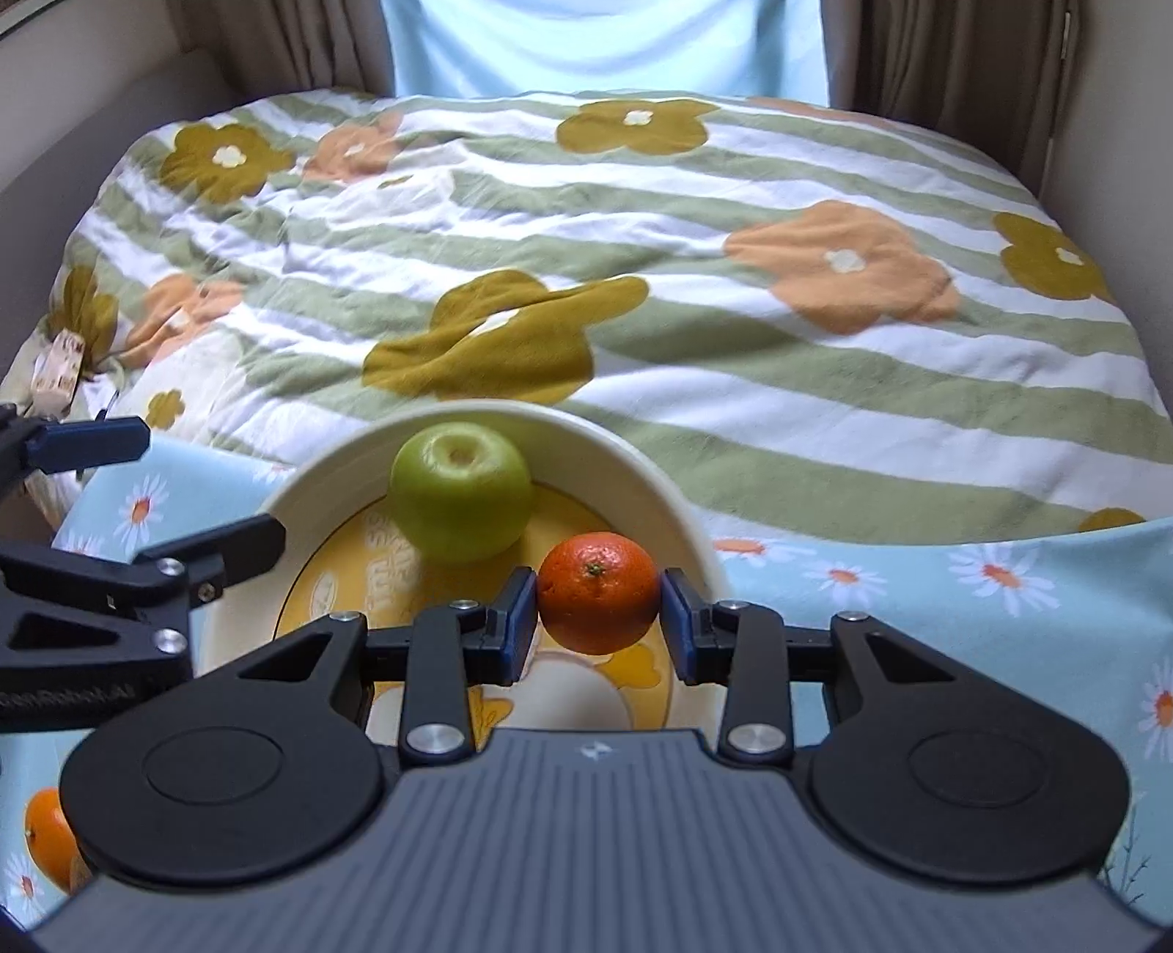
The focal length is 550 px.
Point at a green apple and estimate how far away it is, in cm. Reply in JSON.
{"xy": [462, 491], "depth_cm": 17.8}
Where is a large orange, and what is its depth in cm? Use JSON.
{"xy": [596, 580], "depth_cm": 12.6}
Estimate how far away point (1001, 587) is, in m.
0.19
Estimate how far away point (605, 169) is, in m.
0.74
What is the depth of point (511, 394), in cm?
50.7
